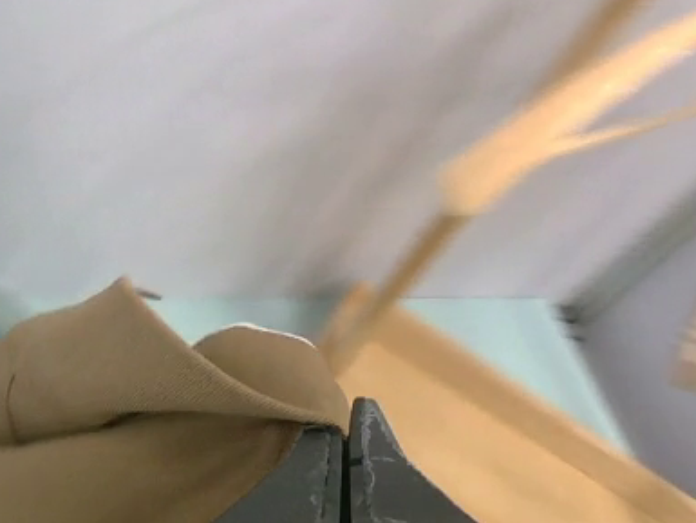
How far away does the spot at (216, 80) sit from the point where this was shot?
About 20.3 in.
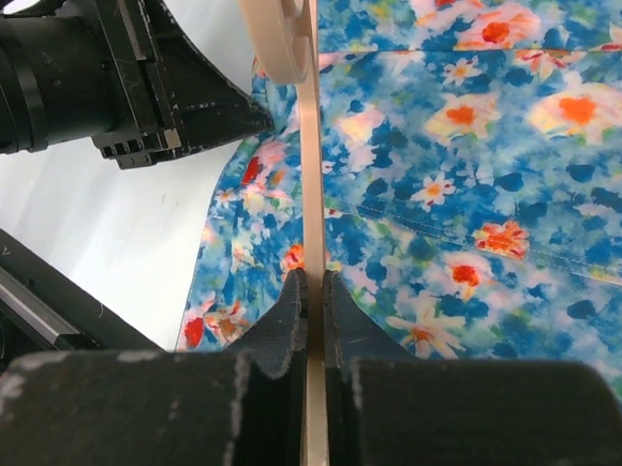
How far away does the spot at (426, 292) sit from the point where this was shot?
About 8.9 in.
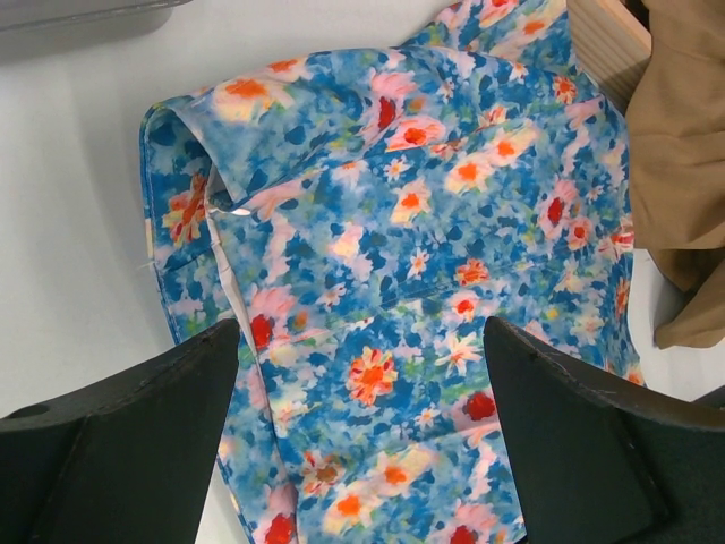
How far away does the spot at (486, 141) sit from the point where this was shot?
About 13.2 in.
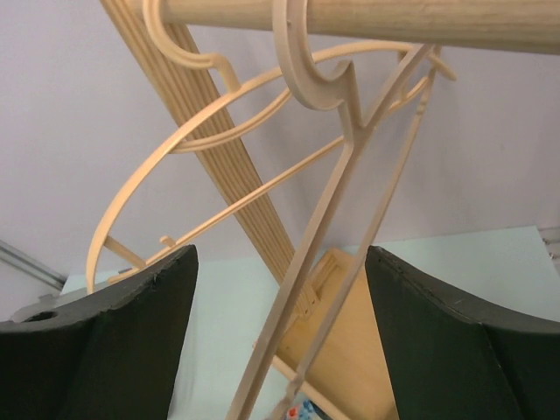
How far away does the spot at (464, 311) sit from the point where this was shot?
About 3.0 in.
